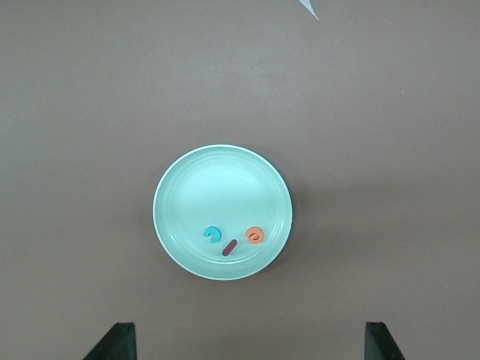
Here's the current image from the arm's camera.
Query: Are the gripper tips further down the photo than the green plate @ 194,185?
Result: yes
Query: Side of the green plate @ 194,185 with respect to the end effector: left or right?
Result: left
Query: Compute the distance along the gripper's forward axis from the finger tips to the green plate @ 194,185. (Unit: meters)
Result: around 0.403 meters
